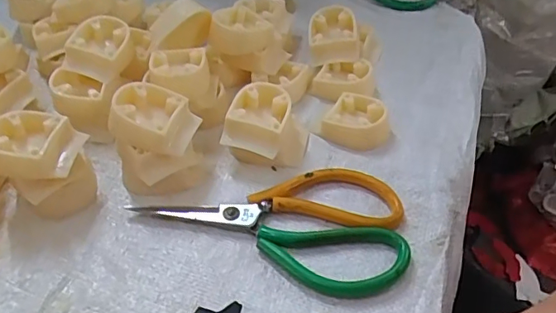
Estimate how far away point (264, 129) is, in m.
0.375
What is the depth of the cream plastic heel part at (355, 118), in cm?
41.8
